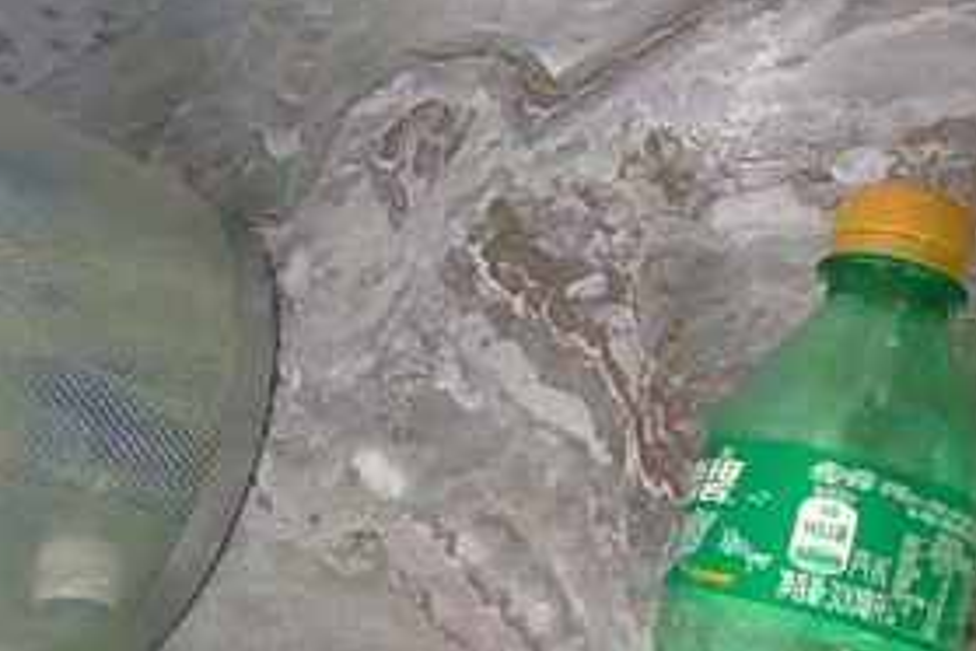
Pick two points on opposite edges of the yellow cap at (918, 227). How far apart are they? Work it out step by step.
Real size ~ 2.9 cm
Edge pixels: (837, 211), (974, 239)
Size in the image = sqrt((974 - 837)**2 + (239 - 211)**2) = 140 px
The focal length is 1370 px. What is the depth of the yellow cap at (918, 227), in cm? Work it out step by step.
Distance = focal length * real size / size in the image = 1370 * 2.9 / 140 = 28.4 cm
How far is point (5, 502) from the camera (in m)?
0.435
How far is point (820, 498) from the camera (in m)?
0.253
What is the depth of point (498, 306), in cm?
42.9
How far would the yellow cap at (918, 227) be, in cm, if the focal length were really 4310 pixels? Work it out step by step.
Distance = focal length * real size / size in the image = 4310 * 2.9 / 140 = 89.3 cm
